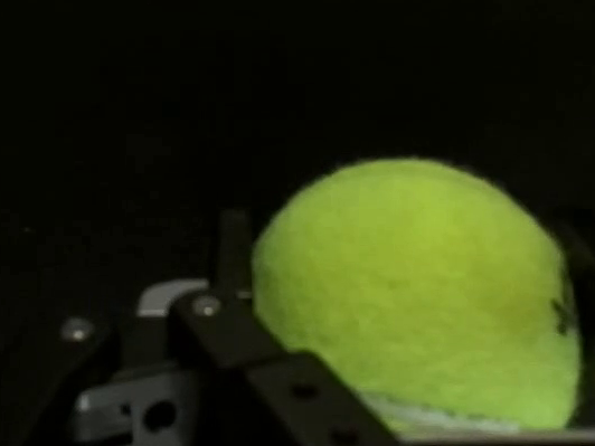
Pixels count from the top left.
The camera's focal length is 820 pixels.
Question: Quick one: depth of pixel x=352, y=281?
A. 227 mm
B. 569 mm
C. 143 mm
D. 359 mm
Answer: C. 143 mm

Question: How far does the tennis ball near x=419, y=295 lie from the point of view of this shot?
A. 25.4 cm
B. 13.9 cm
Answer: B. 13.9 cm

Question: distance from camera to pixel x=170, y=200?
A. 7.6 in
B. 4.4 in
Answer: A. 7.6 in

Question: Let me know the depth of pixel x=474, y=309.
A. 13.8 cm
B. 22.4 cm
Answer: A. 13.8 cm

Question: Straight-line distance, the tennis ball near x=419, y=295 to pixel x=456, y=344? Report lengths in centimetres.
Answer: 1.0 cm

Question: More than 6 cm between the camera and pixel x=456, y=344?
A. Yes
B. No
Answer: A. Yes

